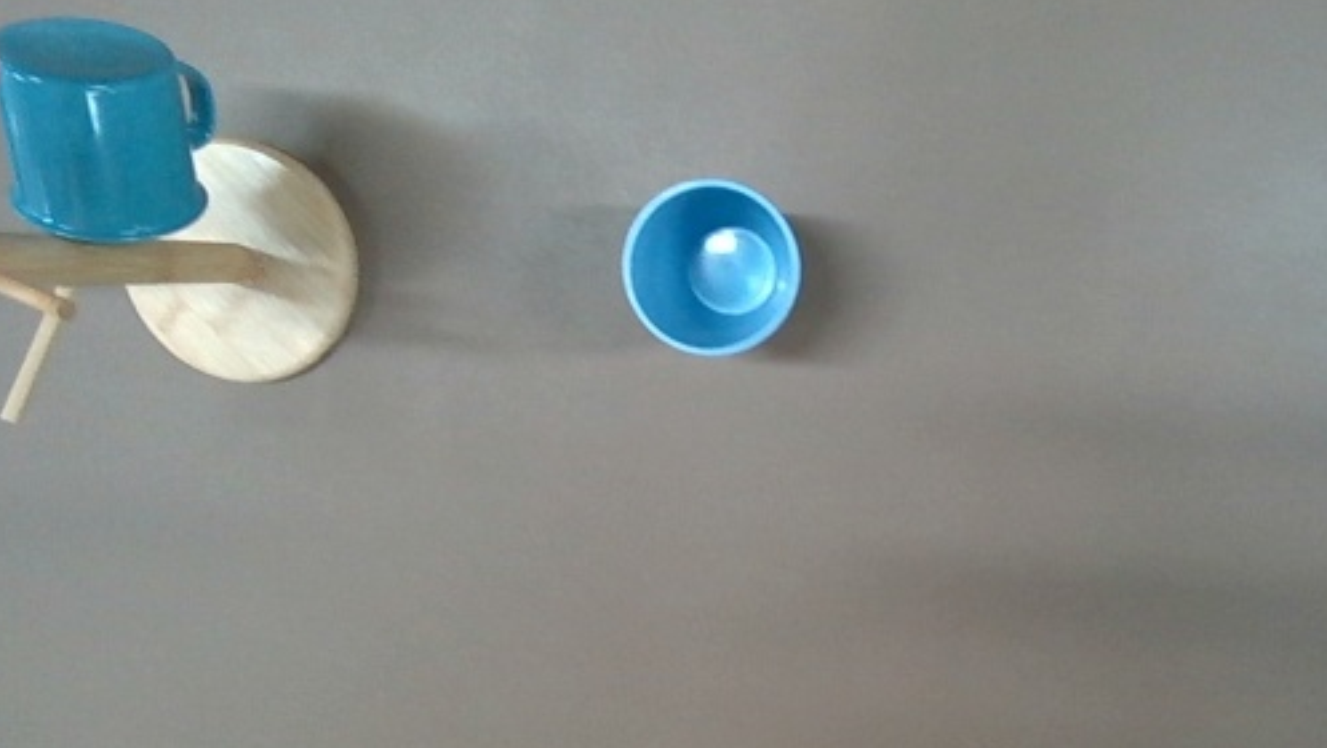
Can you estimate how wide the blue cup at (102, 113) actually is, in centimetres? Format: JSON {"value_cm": 9}
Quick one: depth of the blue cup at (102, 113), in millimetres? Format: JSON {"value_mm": 415}
